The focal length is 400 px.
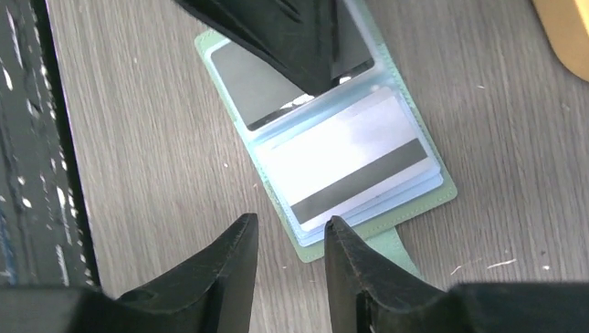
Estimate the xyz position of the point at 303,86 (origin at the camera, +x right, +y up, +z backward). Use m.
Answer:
(0.004, 0.036, -0.179)

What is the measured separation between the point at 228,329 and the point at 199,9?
0.117m

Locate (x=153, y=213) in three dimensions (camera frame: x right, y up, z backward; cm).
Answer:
(-9.5, -3.2, -26.8)

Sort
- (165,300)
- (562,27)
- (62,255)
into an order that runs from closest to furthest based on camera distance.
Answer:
(165,300)
(562,27)
(62,255)

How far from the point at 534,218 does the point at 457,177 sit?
5.0 centimetres

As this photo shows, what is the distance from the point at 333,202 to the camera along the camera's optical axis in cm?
23.7

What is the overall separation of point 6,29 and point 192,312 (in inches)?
12.27

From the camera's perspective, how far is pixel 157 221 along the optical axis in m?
0.268

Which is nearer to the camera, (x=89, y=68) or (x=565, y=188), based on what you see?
(x=565, y=188)

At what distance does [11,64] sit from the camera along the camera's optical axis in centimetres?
27.9

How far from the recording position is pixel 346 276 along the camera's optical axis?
0.088m

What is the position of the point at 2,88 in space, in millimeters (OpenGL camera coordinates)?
(-208, 55, -281)

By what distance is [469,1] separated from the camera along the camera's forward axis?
22.8 cm

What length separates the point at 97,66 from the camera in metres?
0.269

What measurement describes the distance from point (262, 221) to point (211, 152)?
0.183 feet

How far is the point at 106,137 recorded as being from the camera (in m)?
0.271

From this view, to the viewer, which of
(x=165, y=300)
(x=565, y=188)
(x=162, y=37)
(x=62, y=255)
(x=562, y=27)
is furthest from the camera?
(x=62, y=255)

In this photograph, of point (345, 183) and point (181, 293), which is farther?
point (345, 183)

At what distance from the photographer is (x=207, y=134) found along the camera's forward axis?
0.848ft

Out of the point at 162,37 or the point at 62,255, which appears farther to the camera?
the point at 62,255

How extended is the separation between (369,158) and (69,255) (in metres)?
0.221

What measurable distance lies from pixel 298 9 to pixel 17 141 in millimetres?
239

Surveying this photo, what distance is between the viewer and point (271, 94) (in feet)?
0.782
